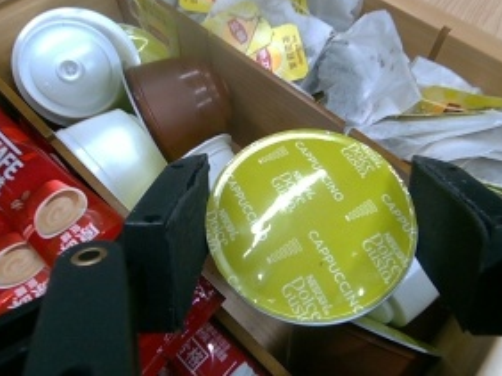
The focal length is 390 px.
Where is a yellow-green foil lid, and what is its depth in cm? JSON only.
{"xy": [310, 225], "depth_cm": 8.4}
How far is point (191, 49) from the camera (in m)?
0.168
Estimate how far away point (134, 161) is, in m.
0.141
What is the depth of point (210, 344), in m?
0.097
